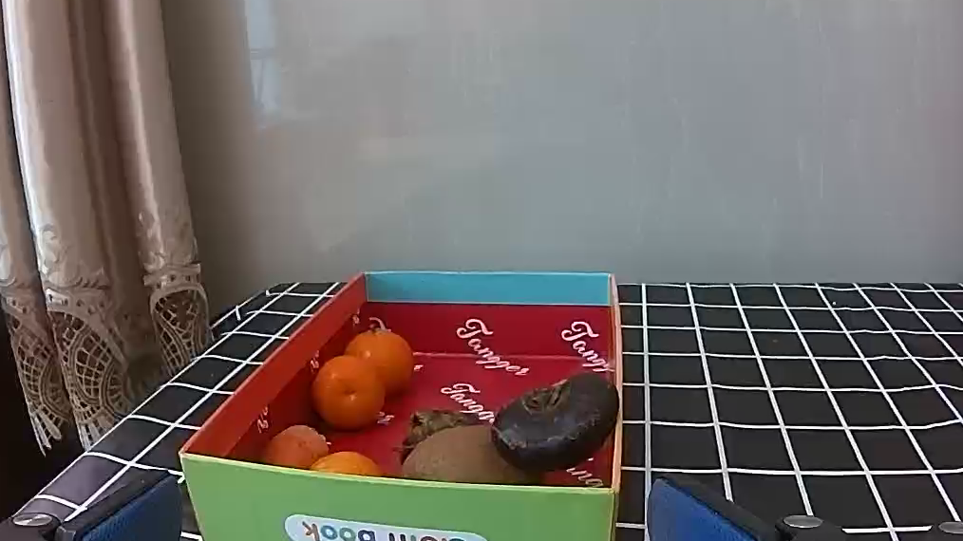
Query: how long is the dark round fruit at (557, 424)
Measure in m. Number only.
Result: 0.049
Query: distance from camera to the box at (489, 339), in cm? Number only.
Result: 46.0
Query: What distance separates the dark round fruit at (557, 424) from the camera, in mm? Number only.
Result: 256
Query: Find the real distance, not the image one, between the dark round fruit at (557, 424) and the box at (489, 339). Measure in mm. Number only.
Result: 205
